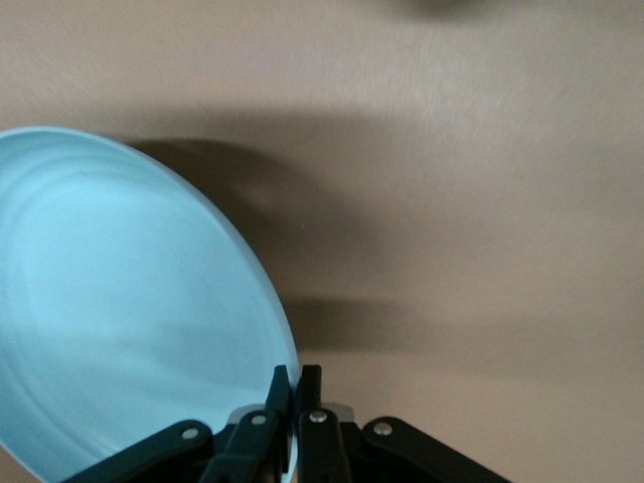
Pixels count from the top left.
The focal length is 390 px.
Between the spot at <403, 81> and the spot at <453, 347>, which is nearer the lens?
The spot at <403, 81>.
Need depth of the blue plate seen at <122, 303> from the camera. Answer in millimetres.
About 199 mm.
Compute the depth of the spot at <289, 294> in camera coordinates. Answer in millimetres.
About 197 mm.
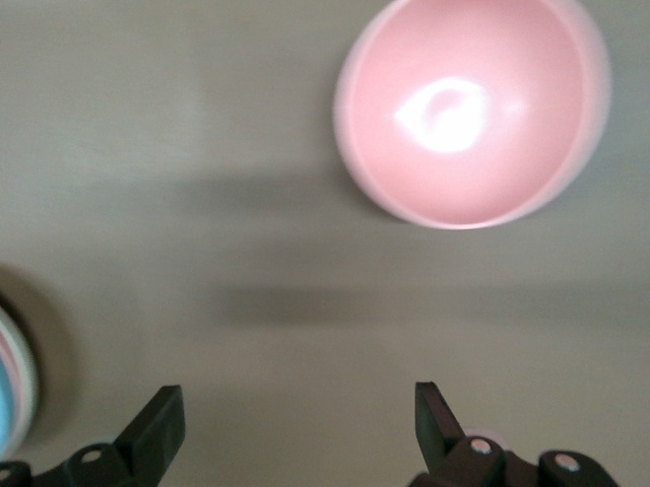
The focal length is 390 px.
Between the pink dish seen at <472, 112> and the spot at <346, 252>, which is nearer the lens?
The pink dish seen at <472, 112>.
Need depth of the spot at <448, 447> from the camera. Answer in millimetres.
About 112 mm.
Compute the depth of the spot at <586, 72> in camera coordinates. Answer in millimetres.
About 203 mm.
